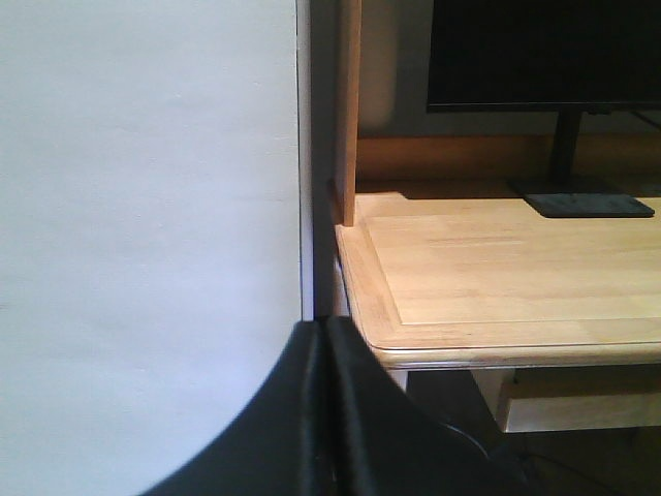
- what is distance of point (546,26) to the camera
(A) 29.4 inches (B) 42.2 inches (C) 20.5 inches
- (A)
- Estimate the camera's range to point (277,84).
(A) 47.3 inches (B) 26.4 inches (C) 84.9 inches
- (B)
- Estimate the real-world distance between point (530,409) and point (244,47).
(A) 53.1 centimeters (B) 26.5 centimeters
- (A)
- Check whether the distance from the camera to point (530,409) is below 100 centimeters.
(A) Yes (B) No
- (A)
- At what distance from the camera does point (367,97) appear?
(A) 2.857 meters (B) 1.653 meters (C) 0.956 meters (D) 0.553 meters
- (C)
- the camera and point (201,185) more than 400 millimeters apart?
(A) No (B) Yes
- (B)
